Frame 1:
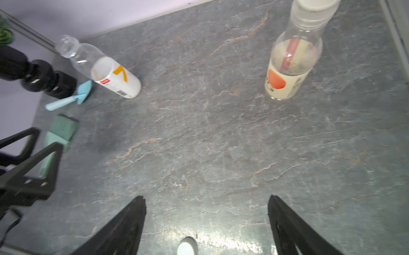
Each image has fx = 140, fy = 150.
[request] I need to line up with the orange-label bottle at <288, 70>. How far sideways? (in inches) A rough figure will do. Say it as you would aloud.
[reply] right by five inches
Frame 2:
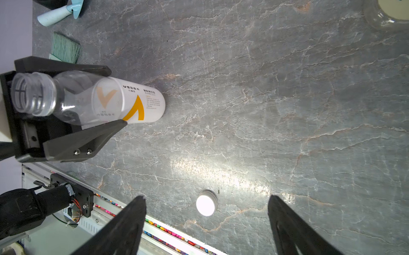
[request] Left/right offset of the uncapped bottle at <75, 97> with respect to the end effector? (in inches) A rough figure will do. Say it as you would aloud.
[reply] left by five inches
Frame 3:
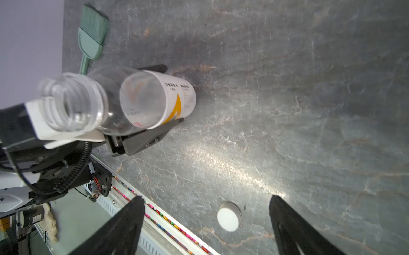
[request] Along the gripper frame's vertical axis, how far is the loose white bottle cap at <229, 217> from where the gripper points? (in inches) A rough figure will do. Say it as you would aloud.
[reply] down by six inches
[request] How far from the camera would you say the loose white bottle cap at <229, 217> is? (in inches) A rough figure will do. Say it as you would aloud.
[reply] nine inches
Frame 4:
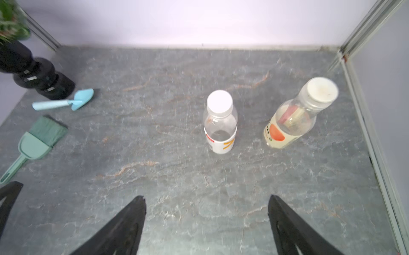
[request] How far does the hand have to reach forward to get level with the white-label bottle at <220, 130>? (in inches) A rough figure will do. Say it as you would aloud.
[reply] six inches
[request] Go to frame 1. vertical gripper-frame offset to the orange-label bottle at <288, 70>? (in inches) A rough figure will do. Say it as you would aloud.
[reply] up by two inches
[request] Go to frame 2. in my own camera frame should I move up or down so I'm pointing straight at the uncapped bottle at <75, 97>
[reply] up
